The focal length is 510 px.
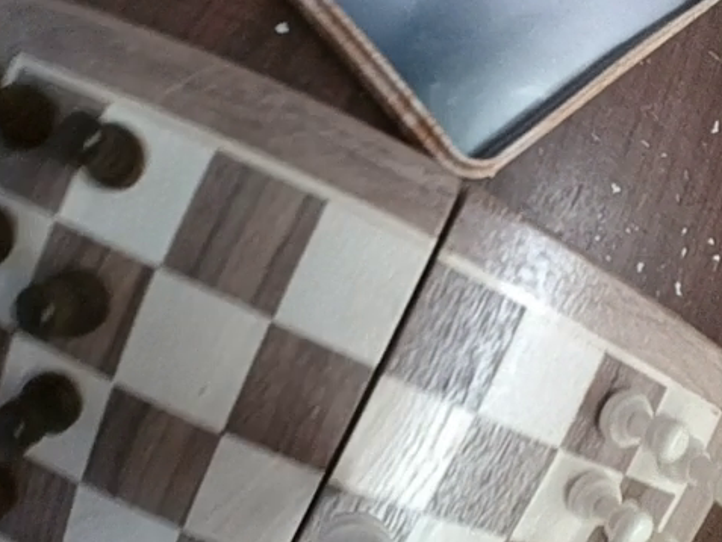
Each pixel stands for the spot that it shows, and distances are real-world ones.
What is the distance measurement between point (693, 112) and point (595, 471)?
0.458 feet

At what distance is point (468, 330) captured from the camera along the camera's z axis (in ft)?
0.41

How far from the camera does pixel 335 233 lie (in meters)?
0.12

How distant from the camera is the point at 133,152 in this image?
106mm

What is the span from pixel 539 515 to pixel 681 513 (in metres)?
0.07

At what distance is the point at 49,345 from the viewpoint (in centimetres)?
10.9

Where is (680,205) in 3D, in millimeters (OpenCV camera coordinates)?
(118, -27, 164)

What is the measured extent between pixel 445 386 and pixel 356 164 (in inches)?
2.31

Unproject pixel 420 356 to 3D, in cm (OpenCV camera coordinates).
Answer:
(1.4, 2.1, 12.3)

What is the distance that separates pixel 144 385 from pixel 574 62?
0.16m

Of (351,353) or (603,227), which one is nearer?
(351,353)

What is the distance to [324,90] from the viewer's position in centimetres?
14.3

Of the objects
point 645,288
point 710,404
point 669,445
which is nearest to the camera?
point 669,445

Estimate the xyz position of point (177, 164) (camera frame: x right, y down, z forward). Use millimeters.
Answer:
(-42, -25, 113)

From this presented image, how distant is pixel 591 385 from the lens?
5.19 inches

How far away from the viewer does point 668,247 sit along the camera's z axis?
164mm

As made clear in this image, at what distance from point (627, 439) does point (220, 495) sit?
0.11 meters

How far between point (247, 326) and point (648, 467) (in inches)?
5.15

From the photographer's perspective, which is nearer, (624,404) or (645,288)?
(624,404)

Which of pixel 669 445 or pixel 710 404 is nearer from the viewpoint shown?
pixel 669 445

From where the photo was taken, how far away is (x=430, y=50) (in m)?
0.14

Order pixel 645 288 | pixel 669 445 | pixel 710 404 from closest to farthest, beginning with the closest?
pixel 669 445 < pixel 710 404 < pixel 645 288

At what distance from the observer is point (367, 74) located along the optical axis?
13.4cm
